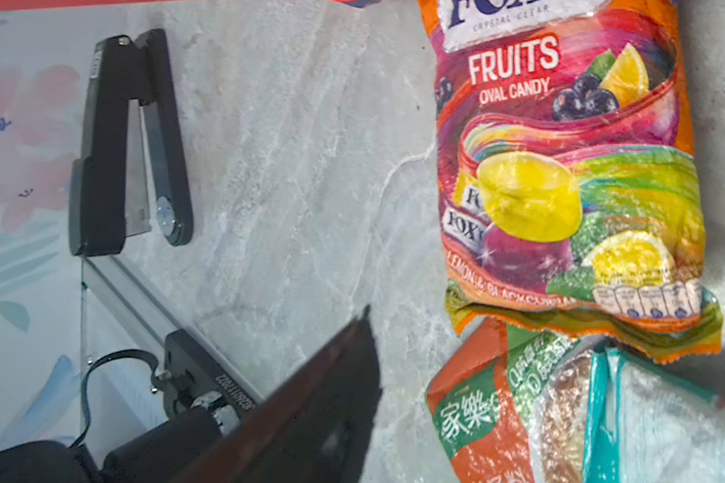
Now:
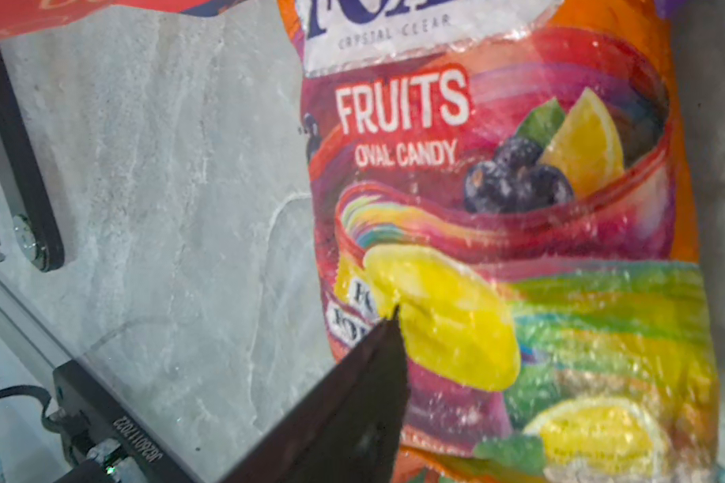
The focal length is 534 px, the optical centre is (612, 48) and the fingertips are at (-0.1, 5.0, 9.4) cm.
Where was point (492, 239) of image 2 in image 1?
[568, 136]
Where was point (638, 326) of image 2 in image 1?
[655, 185]
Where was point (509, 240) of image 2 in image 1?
[579, 135]
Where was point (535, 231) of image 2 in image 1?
[595, 128]
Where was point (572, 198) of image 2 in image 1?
[617, 108]
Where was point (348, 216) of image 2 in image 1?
[469, 141]
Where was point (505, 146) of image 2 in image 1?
[579, 79]
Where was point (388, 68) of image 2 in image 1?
[506, 39]
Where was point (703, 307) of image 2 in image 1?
[695, 182]
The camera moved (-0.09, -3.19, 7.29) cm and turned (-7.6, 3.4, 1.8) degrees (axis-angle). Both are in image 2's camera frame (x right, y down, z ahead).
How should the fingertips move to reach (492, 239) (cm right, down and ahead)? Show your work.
In image 1: (568, 136)
Lens distortion: small
Without the rotation = (568, 136) rotated by (7.6, -3.4, -1.8) degrees = (538, 67)
Parallax in y = 67 - 239 = -172 px
Pixels from centre = 67 - 48 = 19 px
Depth = (focal length * move down - pixels from centre * move ahead) / parallax = (534 * (-3.19) - 19 * 7.29) / (-172) = (-1703.46 - 138.51) / (-172) = -1841.97 / (-172) = 10.7 cm
Right of the camera ≈ -2.4 cm
Down from the camera ≈ 3.6 cm
Offset = (right, down, depth) - fingertips = (-2.4, 3.6, 10.7) - (-0.1, 5.0, 9.4) = (-2.3, -1.4, 1.3) cm
Between the fingers? no
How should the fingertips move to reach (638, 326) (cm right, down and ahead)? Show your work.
In image 1: (655, 185)
Lens distortion: small
Without the rotation = (655, 185) rotated by (7.6, -3.4, -1.8) degrees = (626, 110)
Parallax in y = 110 - 326 = -216 px
Pixels from centre = 110 - 48 = 62 px
Depth = (focal length * move down - pixels from centre * move ahead) / parallax = (534 * (-3.19) - 62 * 7.29) / (-216) = (-1703.46 - 451.98) / (-216) = -2155.44 / (-216) = 10.0 cm
Right of the camera ≈ 0.5 cm
Down from the camera ≈ 4.9 cm
Offset = (right, down, depth) - fingertips = (0.5, 4.9, 10.0) - (-0.1, 5.0, 9.4) = (0.6, -0.1, 0.6) cm
Between the fingers? maybe
